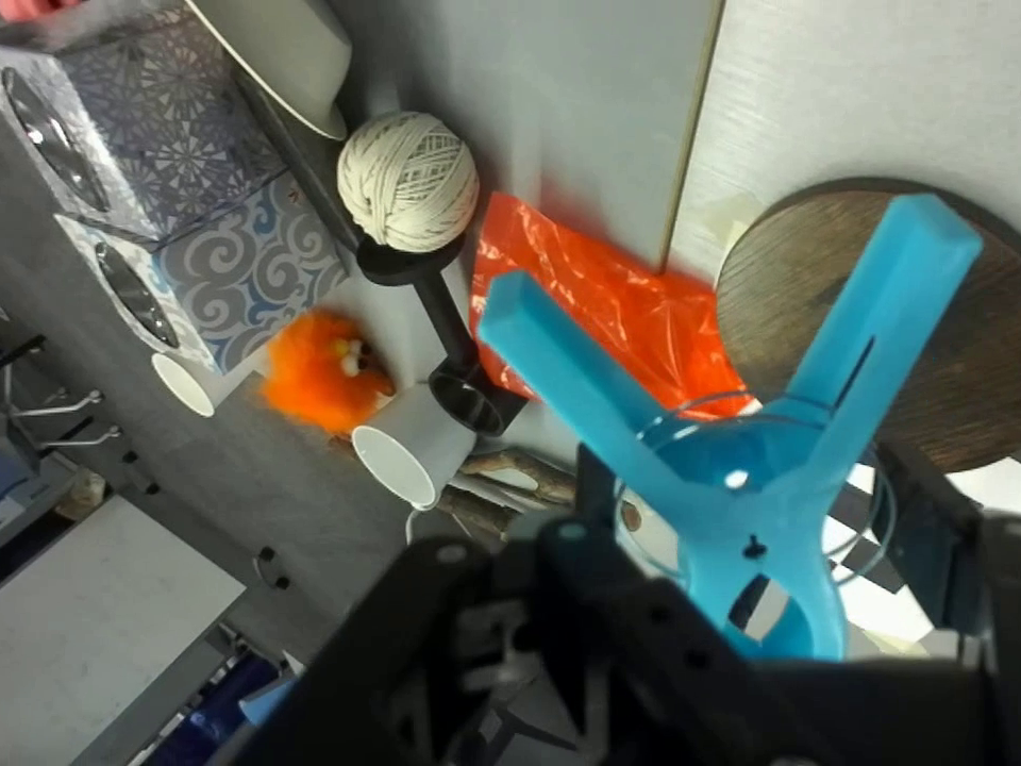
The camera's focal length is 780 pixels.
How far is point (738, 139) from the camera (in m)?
0.362
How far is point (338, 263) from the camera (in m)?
0.617
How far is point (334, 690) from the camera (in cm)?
8.9
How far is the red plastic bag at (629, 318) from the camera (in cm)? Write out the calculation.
Real size ≈ 15.9 cm
Edges: (477, 256), (727, 358)
Size in the image = √((727 - 477)² + (358 - 256)²) = 270 px
Depth = focal length · real size / size in the image = 780 · 15.9 / 270 = 45.9 cm
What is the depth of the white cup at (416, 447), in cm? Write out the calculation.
Real size ≈ 8.0 cm
Edges: (380, 410), (448, 480)
Size in the image = √((448 - 380)² + (480 - 410)²) = 98 px
Depth = focal length · real size / size in the image = 780 · 8.0 / 98 = 63.7 cm
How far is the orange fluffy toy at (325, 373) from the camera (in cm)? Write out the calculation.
Real size ≈ 9.7 cm
Edges: (279, 411), (364, 342)
Size in the image = √((364 - 279)² + (411 - 342)²) = 109 px
Depth = focal length · real size / size in the image = 780 · 9.7 / 109 = 69.4 cm
